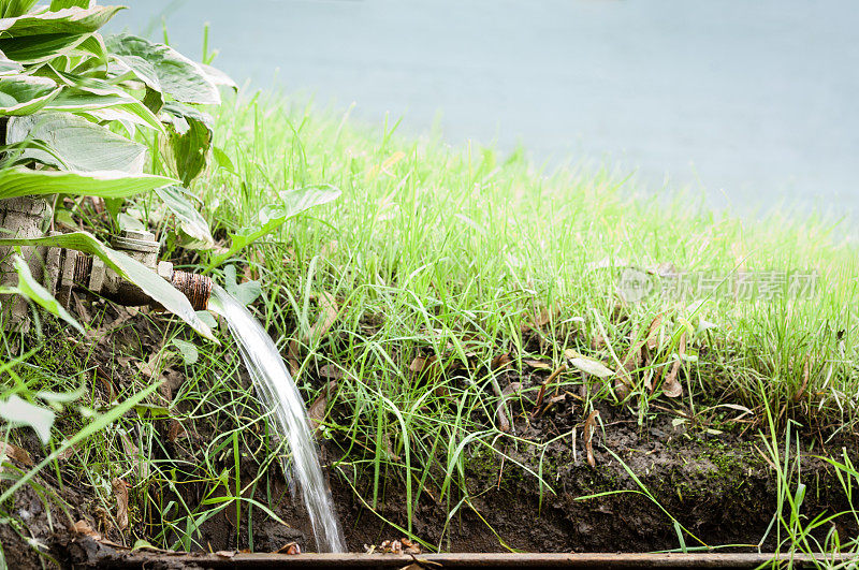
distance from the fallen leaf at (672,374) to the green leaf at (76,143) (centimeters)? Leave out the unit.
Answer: 69.8
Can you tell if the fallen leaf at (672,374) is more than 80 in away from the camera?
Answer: No
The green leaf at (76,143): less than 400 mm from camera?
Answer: No
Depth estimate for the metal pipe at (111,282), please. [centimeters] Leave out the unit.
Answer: 85.6
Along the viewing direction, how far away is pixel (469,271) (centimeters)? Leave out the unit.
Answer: 109.4
